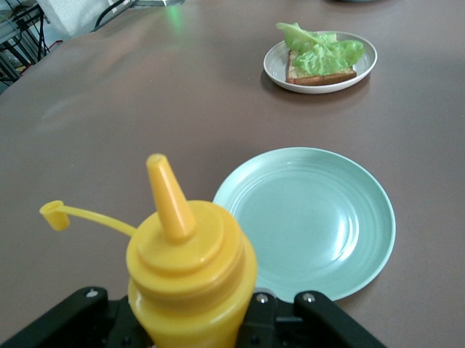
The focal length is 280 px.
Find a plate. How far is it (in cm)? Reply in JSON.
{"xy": [315, 215], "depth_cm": 32.8}
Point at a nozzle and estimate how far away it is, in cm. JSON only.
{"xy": [175, 213], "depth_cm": 9.4}
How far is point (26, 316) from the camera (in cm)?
31.6
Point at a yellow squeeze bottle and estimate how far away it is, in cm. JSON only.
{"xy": [191, 260], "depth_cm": 9.1}
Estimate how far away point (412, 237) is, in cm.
29.8
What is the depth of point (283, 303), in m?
0.121
